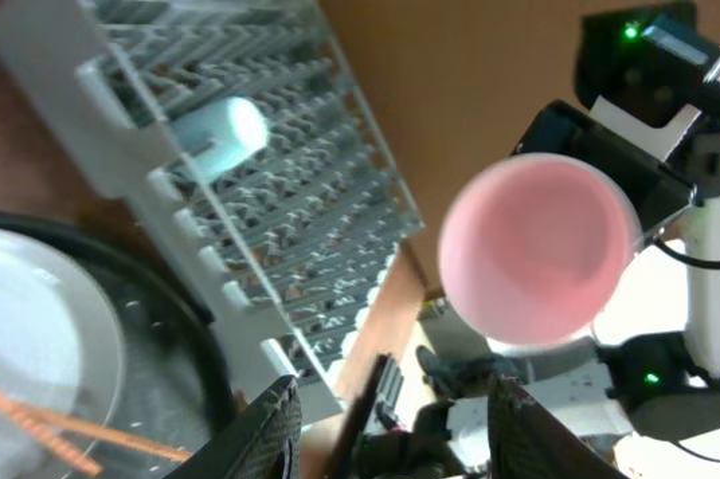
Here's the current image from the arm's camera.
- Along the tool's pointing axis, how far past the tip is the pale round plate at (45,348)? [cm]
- 18.1 cm
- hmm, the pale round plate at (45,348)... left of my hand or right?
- left
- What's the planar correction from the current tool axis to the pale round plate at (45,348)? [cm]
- left: 26.0 cm, down: 13.9 cm
